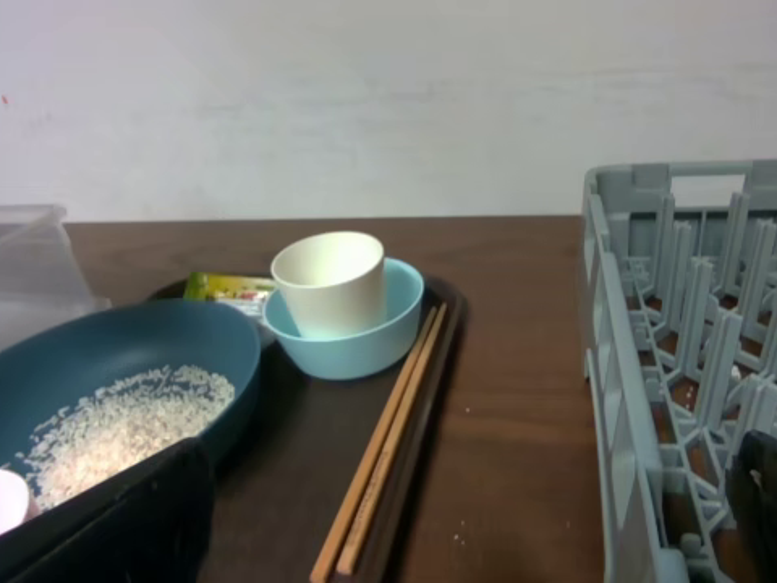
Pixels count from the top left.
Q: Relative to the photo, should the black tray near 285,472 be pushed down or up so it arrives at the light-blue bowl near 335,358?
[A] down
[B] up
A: [B] up
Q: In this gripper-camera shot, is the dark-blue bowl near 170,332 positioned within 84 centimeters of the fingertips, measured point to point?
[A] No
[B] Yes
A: [B] Yes
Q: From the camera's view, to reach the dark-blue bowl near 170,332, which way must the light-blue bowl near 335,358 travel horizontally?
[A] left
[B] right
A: [A] left
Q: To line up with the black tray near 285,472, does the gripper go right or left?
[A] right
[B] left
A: [B] left
